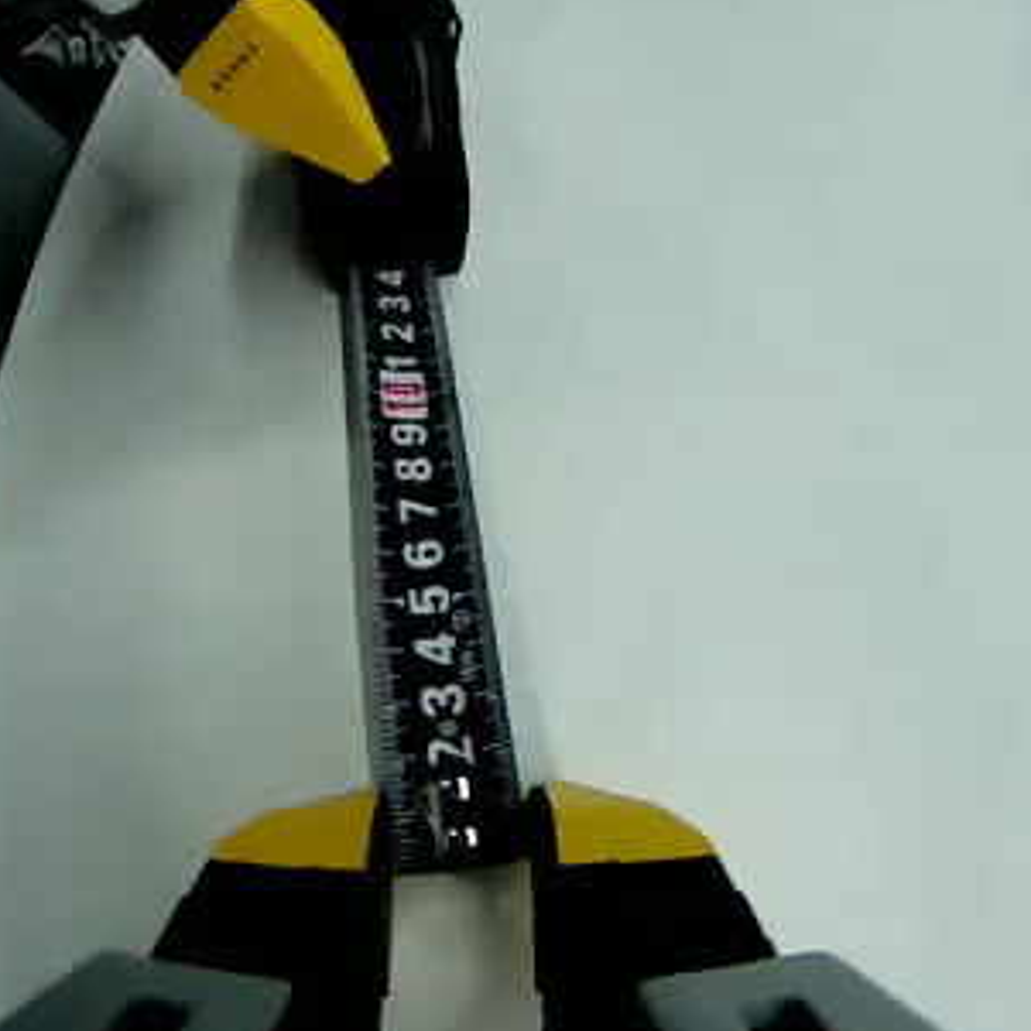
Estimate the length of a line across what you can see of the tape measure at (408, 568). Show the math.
Real span ~ 2.3 cm
Opposite edges: (360, 577), (481, 556)
Apparent span = sqrt((481 - 360)**2 + (577 - 556)**2) = 123 px
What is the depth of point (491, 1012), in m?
0.104
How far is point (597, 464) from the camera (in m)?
0.163
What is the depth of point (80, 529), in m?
0.163
